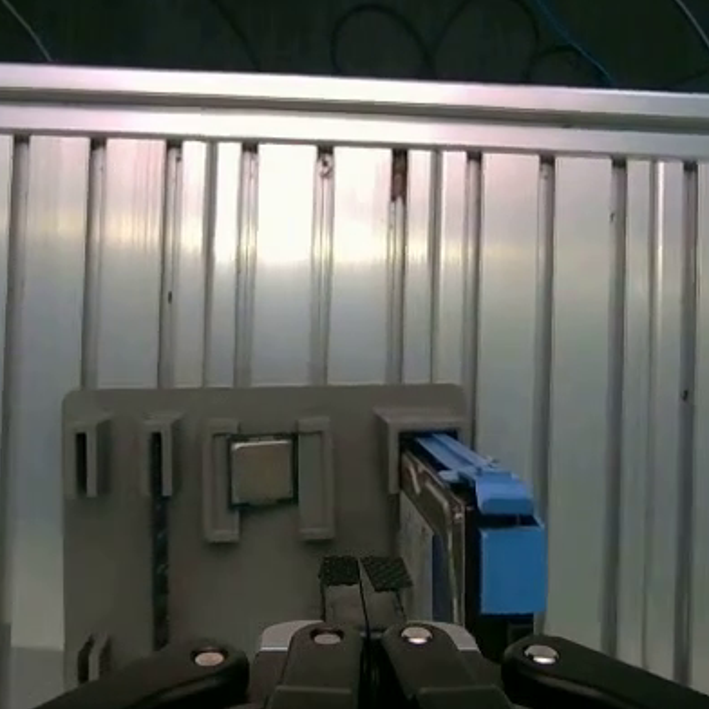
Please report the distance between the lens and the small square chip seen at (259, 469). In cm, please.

~35.8cm

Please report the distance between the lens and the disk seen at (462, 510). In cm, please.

~22.4cm

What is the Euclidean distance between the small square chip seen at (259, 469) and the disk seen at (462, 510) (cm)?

~15.3cm

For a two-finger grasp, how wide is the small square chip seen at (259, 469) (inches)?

~1.2in

